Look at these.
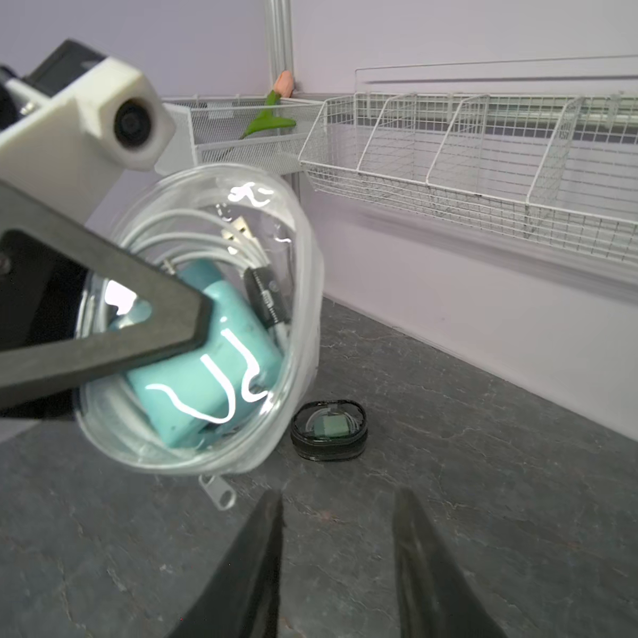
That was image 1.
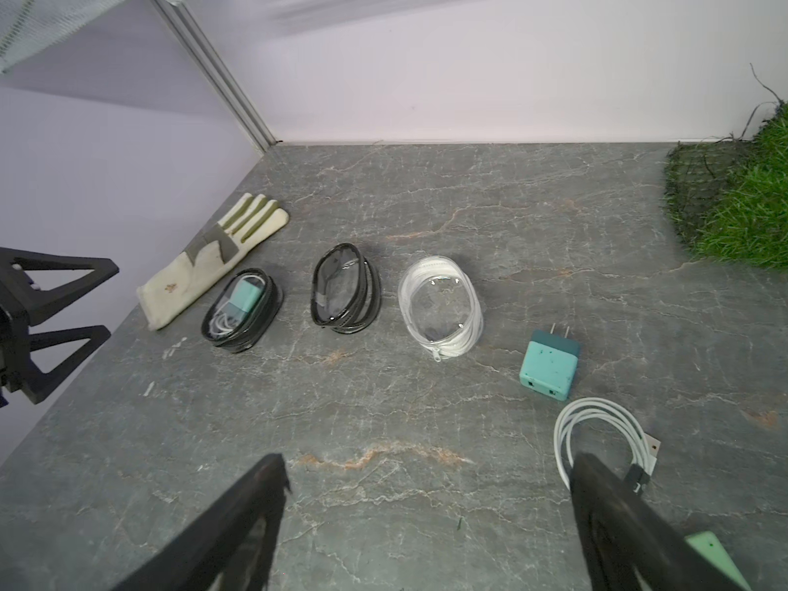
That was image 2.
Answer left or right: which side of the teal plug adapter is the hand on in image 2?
left
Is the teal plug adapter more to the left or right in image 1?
left
